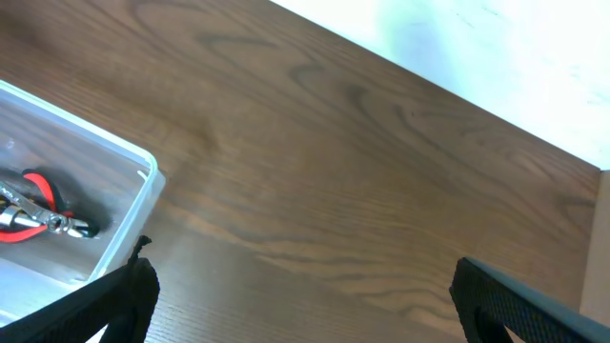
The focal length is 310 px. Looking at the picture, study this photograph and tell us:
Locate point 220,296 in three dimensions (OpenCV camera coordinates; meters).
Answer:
(-0.102, 0.158, 0.384)

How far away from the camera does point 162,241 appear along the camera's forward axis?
38.3 centimetres

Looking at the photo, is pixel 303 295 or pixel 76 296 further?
pixel 303 295

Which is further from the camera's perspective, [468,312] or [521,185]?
[521,185]

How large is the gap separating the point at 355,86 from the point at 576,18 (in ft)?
0.838

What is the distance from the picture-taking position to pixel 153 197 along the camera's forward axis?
39.0 cm

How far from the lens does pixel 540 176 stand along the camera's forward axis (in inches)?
19.98

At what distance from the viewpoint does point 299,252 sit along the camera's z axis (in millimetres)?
412

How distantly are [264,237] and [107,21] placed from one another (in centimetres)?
36.4

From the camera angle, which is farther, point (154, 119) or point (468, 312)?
point (154, 119)

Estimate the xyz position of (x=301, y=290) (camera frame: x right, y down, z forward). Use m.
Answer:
(-0.001, 0.157, 0.404)

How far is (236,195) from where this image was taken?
410 mm

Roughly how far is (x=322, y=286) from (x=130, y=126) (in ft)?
1.077

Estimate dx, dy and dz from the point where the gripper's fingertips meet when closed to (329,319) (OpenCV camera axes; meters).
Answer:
(0.036, 0.161, 0.309)

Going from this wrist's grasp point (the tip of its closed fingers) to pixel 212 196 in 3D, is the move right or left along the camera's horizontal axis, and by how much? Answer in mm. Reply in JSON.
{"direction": "left", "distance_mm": 117}

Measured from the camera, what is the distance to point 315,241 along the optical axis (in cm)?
41.9

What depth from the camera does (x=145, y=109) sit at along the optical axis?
16.04 inches

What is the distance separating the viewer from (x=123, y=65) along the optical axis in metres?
0.412

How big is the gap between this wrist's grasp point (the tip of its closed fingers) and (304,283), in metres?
0.332

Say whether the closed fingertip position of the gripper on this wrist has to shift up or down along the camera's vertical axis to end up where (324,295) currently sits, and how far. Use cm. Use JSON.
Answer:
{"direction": "down", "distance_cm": 13.2}

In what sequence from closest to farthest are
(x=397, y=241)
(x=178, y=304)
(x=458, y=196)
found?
(x=178, y=304)
(x=397, y=241)
(x=458, y=196)

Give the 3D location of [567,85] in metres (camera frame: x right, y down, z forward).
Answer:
(0.347, -0.111, 0.400)

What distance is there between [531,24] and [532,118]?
195mm

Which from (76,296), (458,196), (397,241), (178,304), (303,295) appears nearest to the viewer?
(76,296)

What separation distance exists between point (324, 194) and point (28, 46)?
0.431 metres

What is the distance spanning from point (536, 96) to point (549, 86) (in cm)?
2.7

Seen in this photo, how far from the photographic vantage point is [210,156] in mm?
412
